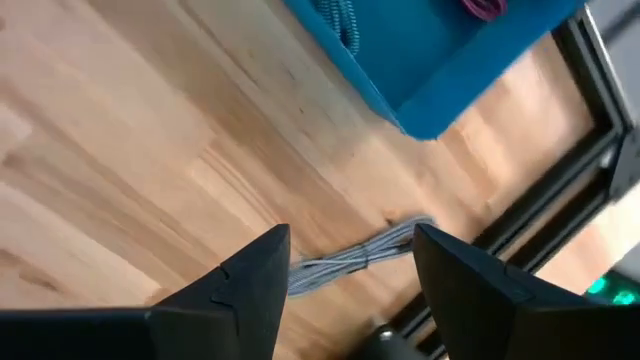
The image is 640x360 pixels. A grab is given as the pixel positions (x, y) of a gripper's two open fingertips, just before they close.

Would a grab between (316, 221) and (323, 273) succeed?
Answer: No

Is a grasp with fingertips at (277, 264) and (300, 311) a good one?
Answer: No

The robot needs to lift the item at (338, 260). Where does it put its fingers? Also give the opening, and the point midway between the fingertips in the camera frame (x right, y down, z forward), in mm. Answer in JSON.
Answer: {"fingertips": [[343, 238], [356, 276]], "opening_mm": 46, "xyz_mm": [23, 74, 311]}

